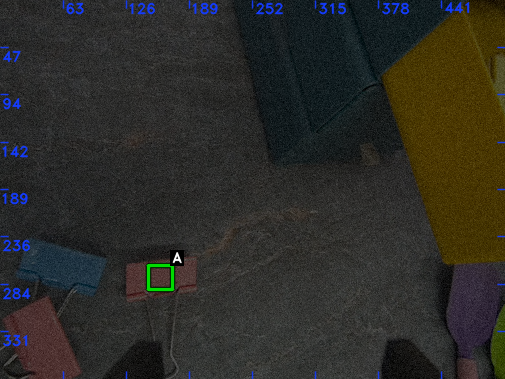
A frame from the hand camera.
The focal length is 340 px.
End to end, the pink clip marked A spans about 0.051 meters.
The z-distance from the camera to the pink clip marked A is 0.256 meters.
